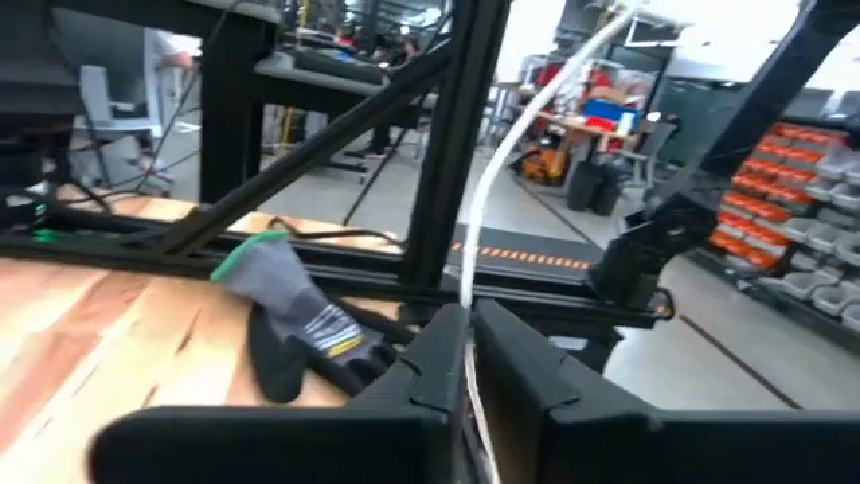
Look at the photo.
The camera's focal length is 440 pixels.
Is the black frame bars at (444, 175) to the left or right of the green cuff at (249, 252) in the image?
Right.
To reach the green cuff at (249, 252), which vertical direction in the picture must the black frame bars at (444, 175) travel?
Down.
